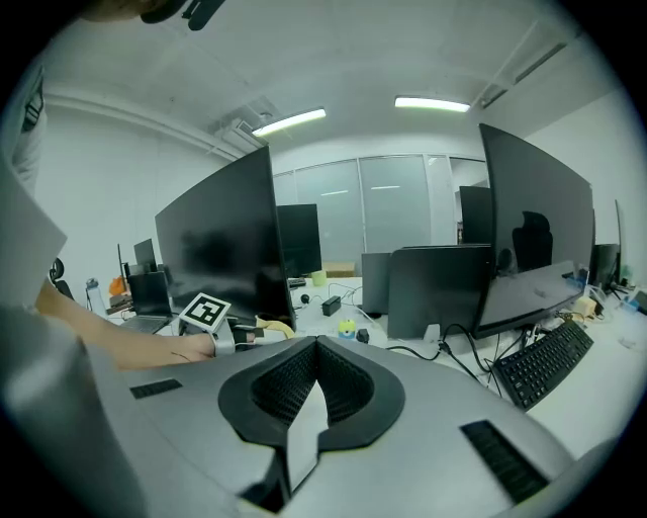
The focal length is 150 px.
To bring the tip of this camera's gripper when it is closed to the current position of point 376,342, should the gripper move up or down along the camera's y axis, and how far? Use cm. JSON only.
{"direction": "down", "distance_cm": 18.5}

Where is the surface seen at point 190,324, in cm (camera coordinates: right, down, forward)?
(-20.7, 10.2, 18.6)

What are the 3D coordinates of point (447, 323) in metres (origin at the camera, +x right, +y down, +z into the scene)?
(0.341, 0.175, 0.331)

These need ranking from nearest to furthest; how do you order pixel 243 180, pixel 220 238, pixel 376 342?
pixel 243 180 < pixel 220 238 < pixel 376 342

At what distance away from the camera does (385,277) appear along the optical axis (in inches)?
19.02

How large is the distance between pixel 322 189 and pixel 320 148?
81.7cm

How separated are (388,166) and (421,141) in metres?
0.826

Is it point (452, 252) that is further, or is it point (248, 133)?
point (248, 133)

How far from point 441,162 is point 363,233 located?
1.951 m

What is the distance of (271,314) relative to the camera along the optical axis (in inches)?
12.68

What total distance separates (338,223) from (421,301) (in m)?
2.435

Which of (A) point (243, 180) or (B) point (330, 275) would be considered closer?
(A) point (243, 180)

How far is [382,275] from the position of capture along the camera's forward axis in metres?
0.485

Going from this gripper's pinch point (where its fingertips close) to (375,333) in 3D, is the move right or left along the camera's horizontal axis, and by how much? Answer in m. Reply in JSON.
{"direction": "right", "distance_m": 0.172}

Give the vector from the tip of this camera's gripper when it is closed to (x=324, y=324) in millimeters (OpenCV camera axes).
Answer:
(13, 179, 414)

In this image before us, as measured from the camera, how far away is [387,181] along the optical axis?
7.641 ft

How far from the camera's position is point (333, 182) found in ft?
8.367

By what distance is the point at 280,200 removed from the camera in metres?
2.839

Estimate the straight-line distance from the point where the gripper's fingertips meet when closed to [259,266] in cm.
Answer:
22.9

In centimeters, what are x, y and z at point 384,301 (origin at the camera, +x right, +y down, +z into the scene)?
(22.1, 15.1, 50.9)

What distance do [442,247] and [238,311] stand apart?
1.706 feet

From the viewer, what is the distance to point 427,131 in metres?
1.949

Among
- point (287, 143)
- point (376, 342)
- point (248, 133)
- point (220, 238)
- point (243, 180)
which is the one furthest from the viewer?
point (287, 143)

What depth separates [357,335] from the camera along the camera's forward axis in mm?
387

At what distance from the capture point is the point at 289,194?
2776mm

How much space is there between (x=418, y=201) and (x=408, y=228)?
483 millimetres

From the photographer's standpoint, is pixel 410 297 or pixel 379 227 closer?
pixel 410 297
